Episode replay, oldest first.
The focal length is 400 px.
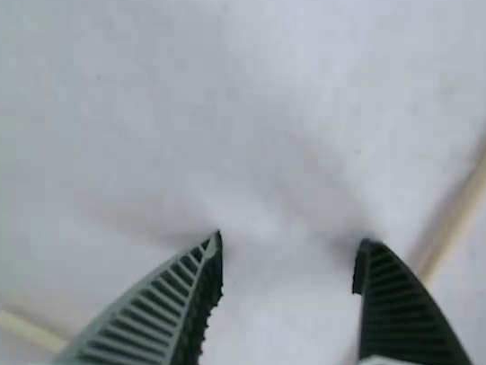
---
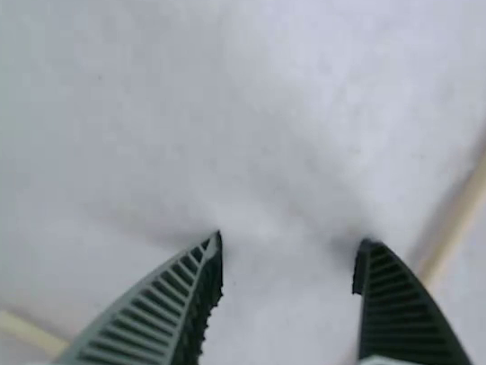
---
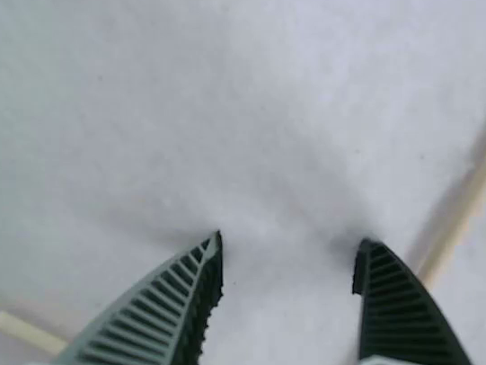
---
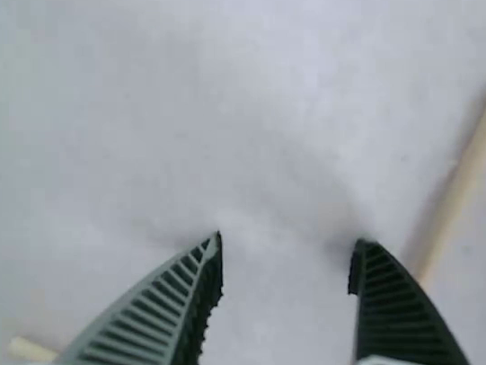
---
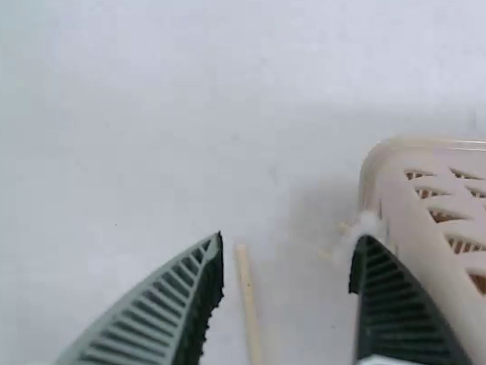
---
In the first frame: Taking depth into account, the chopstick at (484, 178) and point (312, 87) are 6 centimeters apart.
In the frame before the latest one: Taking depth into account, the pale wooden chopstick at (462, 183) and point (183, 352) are 10 centimeters apart.
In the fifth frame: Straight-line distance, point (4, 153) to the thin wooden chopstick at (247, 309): 17 centimeters.
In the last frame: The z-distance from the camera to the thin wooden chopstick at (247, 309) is 24 centimeters.
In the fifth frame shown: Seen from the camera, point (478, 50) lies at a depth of 22 centimeters.
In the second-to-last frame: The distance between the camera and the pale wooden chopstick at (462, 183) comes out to 13 centimeters.
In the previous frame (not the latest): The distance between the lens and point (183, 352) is 9 centimeters.
